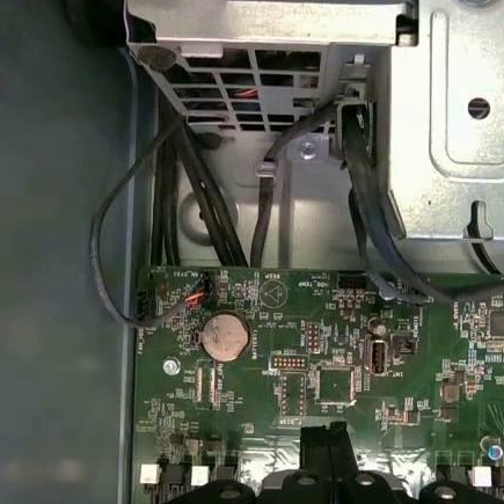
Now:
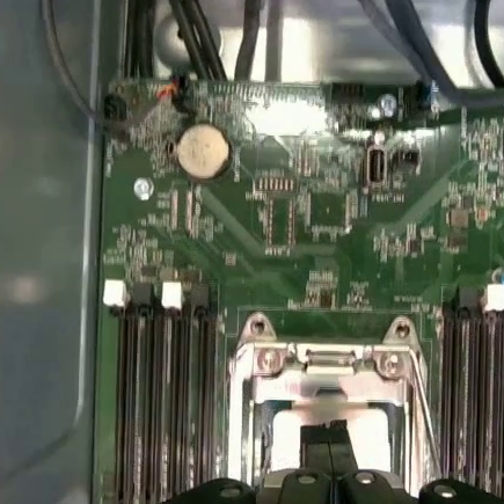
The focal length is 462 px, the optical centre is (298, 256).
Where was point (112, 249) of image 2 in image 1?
[144, 420]
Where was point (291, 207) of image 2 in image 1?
[302, 383]
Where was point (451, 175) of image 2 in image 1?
[444, 353]
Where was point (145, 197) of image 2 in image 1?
[173, 373]
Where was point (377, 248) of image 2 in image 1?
[378, 419]
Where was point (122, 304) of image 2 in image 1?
[155, 482]
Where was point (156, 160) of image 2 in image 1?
[183, 340]
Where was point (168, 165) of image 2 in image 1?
[193, 344]
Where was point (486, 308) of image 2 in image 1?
[474, 483]
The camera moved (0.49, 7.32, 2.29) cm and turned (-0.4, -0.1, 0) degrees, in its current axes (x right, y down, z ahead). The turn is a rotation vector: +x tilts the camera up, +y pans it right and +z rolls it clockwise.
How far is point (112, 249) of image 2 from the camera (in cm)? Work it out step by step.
In image 1: (144, 420)
Lens distortion: small
Without the rotation = (144, 420) rotated by (0.4, 0.1, 0) degrees = (145, 416)
Parallax in y = 416 - 249 = 167 px
Pixels from centre = 416 - 256 = 160 px
Depth = (focal length * move down - pixels from centre * move ahead) / parallax = (462 * 7.32 - 160 * 2.29) / 167 = (3381.84 - 366.4) / 167 = 3015.44 / 167 = 18.1 cm
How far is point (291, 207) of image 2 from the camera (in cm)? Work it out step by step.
In image 1: (302, 383)
Lens distortion: small
Without the rotation = (302, 383) rotated by (0.4, 0.1, 0) degrees = (303, 380)
Parallax in y = 380 - 207 = 173 px
Pixels from centre = 380 - 256 = 124 px
Depth = (focal length * move down - pixels from centre * move ahead) / parallax = (462 * 7.32 - 124 * 2.29) / 173 = (3381.84 - 283.96) / 173 = 3097.88 / 173 = 17.9 cm
